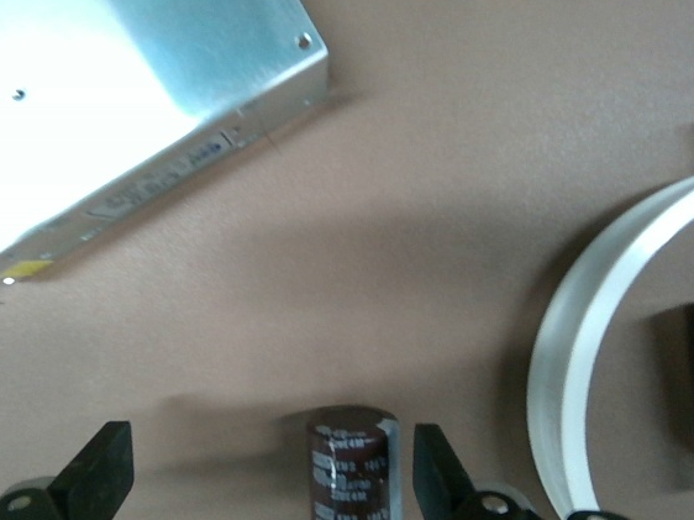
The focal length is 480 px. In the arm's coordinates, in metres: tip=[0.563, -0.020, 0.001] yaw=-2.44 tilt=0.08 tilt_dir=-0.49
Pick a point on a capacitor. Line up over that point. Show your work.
Capacitor: at (350, 481)
Spot straight below the gripper: (274, 441)
Gap right in the picture ≈ 0.025 m
Gap up in the picture ≈ -0.001 m
Picture right, in the arm's axes = (cos(yaw), sin(yaw)) = (cos(-2.44), sin(-2.44)) = (-0.764, -0.645)
Picture up, in the arm's axes = (-sin(yaw), cos(yaw)) = (0.645, -0.764)
Move = gap right × picture right + gap up × picture up = 0.025 × (-0.764, -0.645) + (-0.001) × (0.645, -0.764) = (-0.020, -0.015) m
New position = tip + move = (0.563, -0.020) + (-0.020, -0.015) = (0.543, -0.035) m
Distance to move = √((-0.020)² + (-0.015)²) = 0.025 m
Lined up already (within 0.02 m)? 0.025 ≥ 0.02, so no
